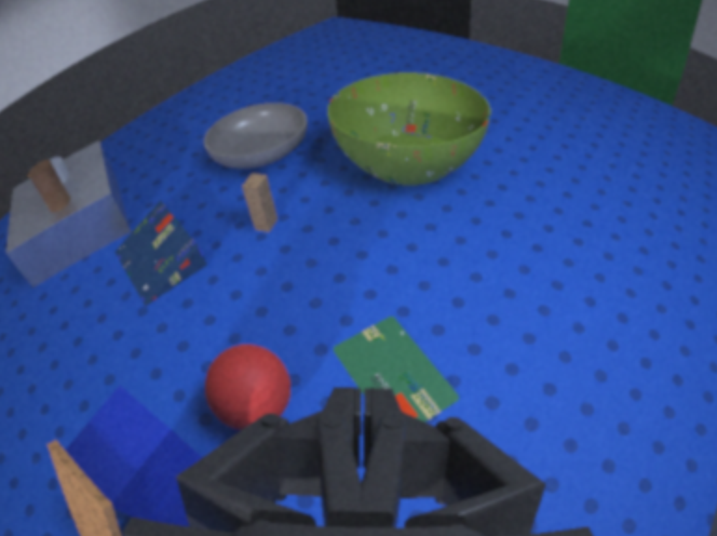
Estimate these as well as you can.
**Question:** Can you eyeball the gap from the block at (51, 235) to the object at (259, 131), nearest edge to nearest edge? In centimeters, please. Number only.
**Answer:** 11.4

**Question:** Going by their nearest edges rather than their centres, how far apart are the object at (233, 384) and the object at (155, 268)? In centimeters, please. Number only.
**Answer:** 12.3

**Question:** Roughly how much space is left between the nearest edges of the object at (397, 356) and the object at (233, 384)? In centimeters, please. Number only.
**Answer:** 4.4

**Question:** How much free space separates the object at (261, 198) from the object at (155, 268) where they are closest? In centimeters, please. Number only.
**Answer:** 5.8

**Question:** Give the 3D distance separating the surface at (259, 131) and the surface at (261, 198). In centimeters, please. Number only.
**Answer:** 19.1

